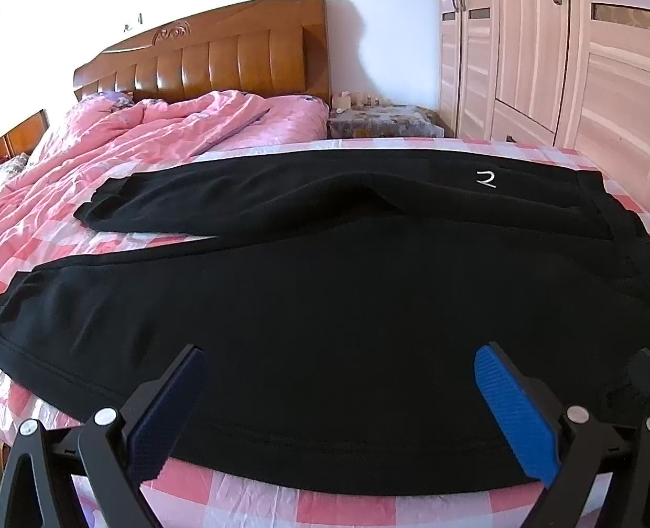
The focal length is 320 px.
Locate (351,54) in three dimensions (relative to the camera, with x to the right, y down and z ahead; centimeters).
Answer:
(13.6, -117.0, 153.1)

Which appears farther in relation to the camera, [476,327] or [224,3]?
[224,3]

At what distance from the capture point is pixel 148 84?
1.509 m

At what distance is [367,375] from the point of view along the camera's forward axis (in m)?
0.210

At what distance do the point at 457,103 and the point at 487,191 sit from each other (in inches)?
47.65

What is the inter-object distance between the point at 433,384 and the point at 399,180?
21.1cm

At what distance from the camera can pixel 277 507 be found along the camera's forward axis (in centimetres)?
14.9

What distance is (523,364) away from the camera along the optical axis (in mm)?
194

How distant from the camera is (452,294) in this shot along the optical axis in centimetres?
25.2

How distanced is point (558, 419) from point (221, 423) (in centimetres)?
19.4

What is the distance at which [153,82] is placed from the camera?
4.937 feet

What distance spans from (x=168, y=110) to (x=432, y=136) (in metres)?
1.264

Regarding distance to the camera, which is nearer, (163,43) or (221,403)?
(221,403)

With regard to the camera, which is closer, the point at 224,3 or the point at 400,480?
the point at 400,480

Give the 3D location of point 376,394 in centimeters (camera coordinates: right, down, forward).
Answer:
(3.3, 8.5, 19.8)

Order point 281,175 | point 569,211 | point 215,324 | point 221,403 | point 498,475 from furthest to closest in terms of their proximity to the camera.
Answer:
point 281,175
point 569,211
point 215,324
point 221,403
point 498,475

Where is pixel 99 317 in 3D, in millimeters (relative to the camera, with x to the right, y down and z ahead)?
(-232, 56, 271)

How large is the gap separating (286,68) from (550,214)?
156.4 centimetres

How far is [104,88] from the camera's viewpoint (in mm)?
1527

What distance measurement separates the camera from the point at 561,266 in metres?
0.255

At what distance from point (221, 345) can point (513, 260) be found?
26.9 centimetres

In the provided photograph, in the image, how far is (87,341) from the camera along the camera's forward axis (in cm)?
24.8

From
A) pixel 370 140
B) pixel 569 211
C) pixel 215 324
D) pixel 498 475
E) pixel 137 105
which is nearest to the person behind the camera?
pixel 498 475
